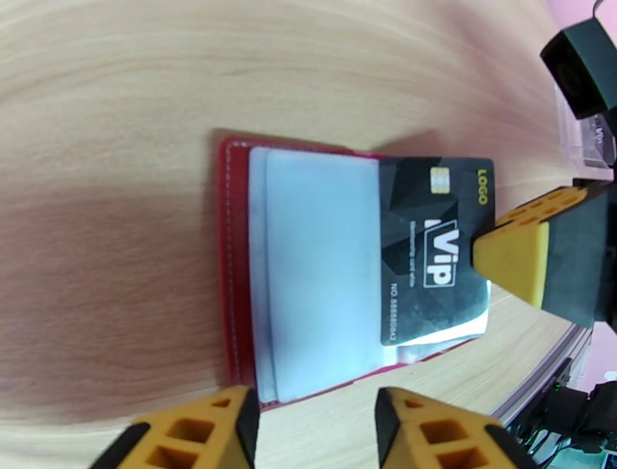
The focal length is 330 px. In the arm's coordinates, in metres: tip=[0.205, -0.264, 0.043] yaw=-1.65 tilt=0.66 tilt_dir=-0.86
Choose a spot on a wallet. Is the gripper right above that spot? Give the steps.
Wallet: at (350, 282)
Spot straight below the gripper: (278, 366)
Gap right in the picture ≈ 0.032 m
Gap up in the picture ≈ 0.031 m
Picture right, in the arm's axes = (cos(yaw), sin(yaw)) = (cos(-1.65), sin(-1.65)) = (-0.079, -0.997)
Picture up, in the arm's axes = (-sin(yaw), cos(yaw)) = (0.997, -0.079)
Move = gap right × picture right + gap up × picture up = 0.032 × (-0.079, -0.997) + 0.031 × (0.997, -0.079) = (0.028, -0.034) m
Goal = tip + move = (0.205, -0.264) + (0.028, -0.034) = (0.233, -0.298) m
Distance to move = √(0.028² + (-0.034)²) = 0.044 m
Lined up (within 0.02 m)? 0.044 ≥ 0.02, so no
